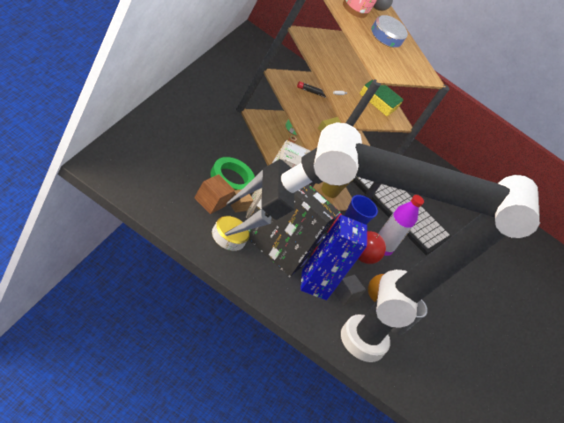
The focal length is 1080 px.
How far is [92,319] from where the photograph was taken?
3.23m

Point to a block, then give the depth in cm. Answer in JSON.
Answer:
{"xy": [214, 194], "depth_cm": 256.5}

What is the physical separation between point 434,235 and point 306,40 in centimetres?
63.2

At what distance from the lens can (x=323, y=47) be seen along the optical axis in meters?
2.74

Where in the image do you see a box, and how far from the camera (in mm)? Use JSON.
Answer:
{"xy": [334, 257], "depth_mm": 2471}

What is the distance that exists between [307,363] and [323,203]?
113.7 cm

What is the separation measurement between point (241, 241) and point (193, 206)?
0.16 metres

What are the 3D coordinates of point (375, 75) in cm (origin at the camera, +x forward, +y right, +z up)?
(246.9, 21.5, 31.2)

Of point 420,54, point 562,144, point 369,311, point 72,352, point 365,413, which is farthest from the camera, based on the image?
point 562,144

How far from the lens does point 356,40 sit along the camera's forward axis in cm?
253.5

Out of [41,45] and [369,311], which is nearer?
[369,311]

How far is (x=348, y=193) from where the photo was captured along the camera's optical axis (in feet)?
9.45

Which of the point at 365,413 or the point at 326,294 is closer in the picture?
the point at 326,294

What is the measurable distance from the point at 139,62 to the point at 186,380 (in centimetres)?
112.0

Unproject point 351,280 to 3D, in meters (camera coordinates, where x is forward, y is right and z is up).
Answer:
(2.580, 0.166, -0.166)

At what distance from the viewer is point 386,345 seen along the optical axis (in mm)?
2503

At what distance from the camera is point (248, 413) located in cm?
325.0

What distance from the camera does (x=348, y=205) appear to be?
2.84 meters

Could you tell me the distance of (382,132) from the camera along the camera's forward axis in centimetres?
315.8
